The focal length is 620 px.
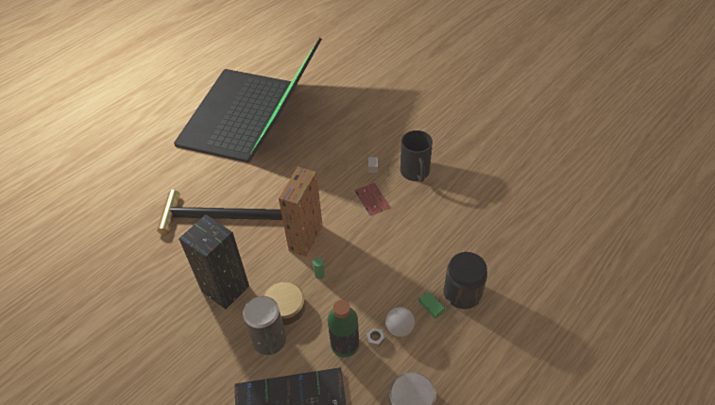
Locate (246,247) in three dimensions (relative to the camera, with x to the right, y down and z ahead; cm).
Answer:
(-24.4, 10.0, 137.8)

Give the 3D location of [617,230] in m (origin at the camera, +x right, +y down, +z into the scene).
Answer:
(0.581, 0.063, 1.380)

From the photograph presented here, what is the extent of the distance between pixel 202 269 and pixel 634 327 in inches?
33.77

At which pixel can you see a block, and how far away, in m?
[432, 305], 1.255 m

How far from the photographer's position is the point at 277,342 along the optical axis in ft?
3.89

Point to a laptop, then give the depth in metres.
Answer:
(238,113), 1.630 metres

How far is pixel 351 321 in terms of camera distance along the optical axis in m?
1.13

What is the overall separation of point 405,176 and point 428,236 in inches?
6.99

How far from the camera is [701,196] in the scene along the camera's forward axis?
1.43 metres

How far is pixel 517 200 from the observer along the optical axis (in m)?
1.44

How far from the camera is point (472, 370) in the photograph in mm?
1184

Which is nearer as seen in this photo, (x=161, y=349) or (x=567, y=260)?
(x=161, y=349)

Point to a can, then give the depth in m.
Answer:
(412, 396), 1.119 m

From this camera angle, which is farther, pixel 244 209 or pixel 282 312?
pixel 244 209

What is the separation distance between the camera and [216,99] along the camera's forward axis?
166.8 centimetres

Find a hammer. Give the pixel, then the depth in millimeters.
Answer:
[213,212], 1412 millimeters

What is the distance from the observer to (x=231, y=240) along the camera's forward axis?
46.29 inches

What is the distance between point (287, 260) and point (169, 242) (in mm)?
271

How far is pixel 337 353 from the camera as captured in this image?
3.946ft

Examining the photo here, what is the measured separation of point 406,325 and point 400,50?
90.8cm
